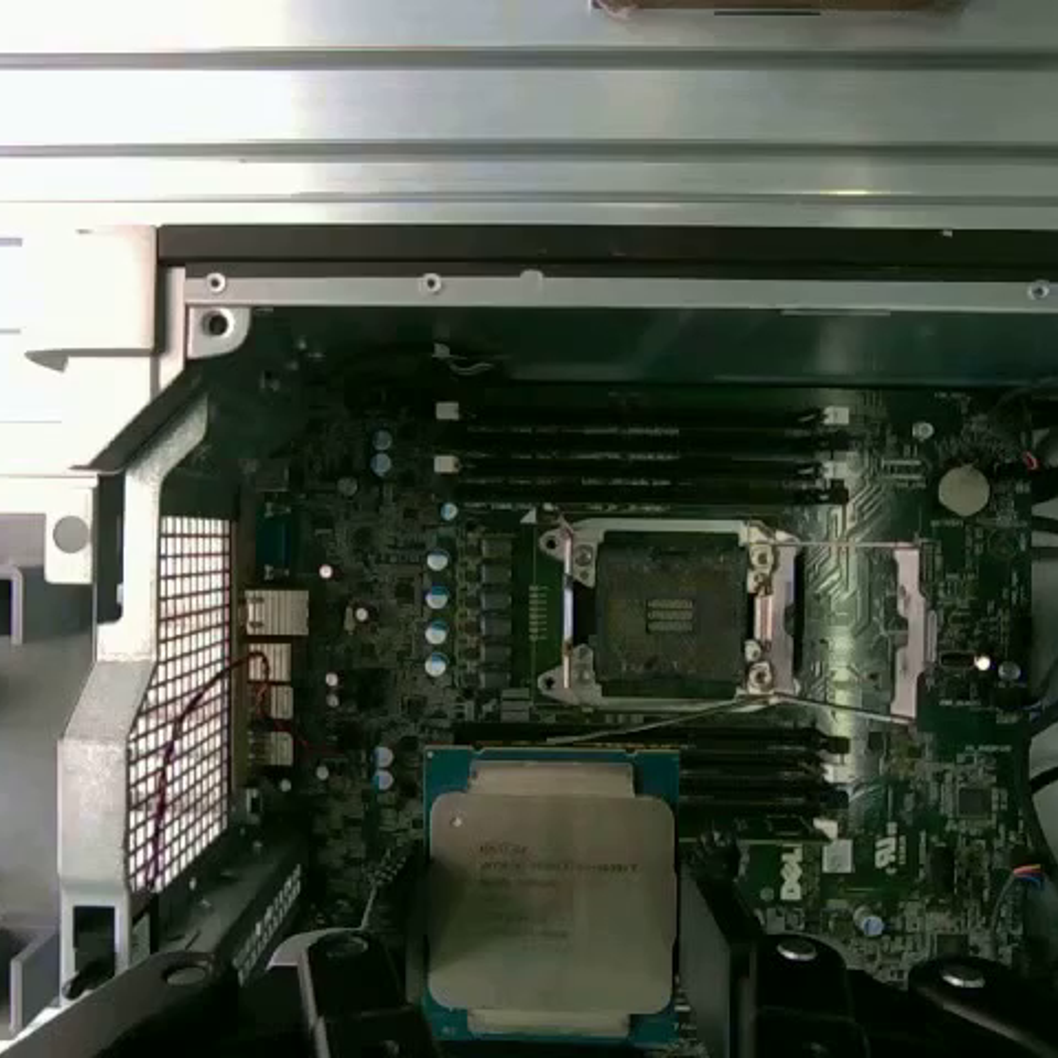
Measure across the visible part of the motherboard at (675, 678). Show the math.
Actual size ≈ 29.9 cm
Edges: (255, 664), (1026, 690)
Size in pixels = √((1026 - 255)² + (690 - 664)²) = 771 px
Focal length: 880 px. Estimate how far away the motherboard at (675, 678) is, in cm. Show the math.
Distance from the camera = focal length × actual size / size in pixels = 880 × 29.9 / 771 = 34.1 cm
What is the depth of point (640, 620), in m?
0.346
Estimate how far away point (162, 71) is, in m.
0.373
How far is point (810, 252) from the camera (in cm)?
19.6
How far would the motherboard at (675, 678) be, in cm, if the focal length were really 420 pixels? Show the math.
Distance from the camera = focal length × actual size / size in pixels = 420 × 29.9 / 771 = 16.3 cm
